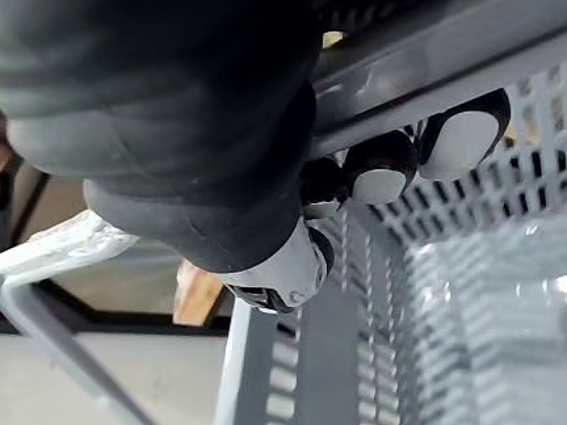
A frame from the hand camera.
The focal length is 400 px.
Please report the distance between the lens and the spot at x=290, y=207. Write numbers in words. Answer: Eighty millimetres.
Tell me the distance from the viewpoint to the spot at x=260, y=202. Write numbers in words. Answer: Seventy millimetres.
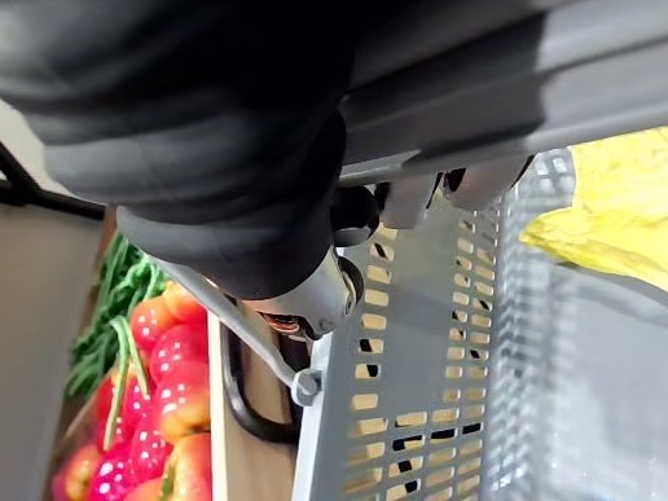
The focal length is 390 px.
Please report the distance between the lens and the spot at x=203, y=385. Write numbers in words. Answer: Three hundred seventy-four millimetres.
Tell me the distance from the viewpoint to the spot at x=634, y=210. Write numbers in words. Answer: Two hundred twenty-four millimetres.
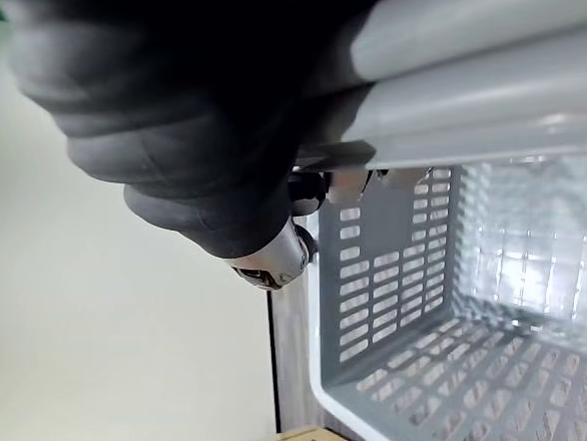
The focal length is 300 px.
Please report the distance between the lens and the spot at x=574, y=265. Write numbers in words. Answer: Two hundred forty-three millimetres.
Tell me the distance from the viewpoint to the spot at x=444, y=269. Write numbers in words. Answer: Three hundred three millimetres.
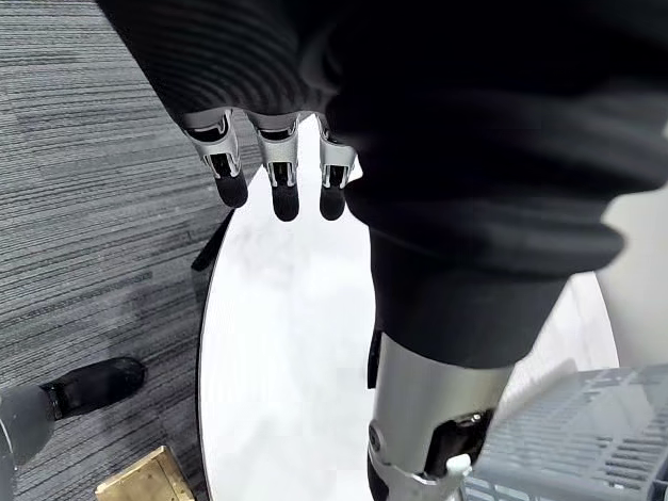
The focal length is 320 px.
Please report the distance between the lens and the spot at x=56, y=95. Write numbers in words. Answer: Six hundred sixteen millimetres.
Tell me the distance from the viewpoint to the spot at x=155, y=37. Write numbers in words. Answer: Seventy millimetres.
